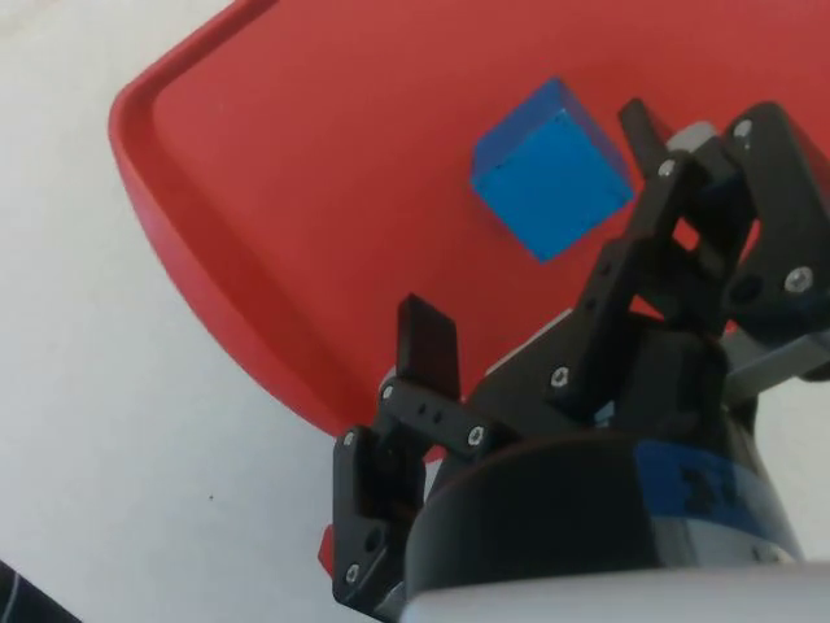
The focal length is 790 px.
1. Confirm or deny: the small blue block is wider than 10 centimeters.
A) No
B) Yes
A
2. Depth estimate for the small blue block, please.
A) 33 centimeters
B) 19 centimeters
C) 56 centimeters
A
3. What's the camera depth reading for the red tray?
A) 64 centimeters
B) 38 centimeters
B
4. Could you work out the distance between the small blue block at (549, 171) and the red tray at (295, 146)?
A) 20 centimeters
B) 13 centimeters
B
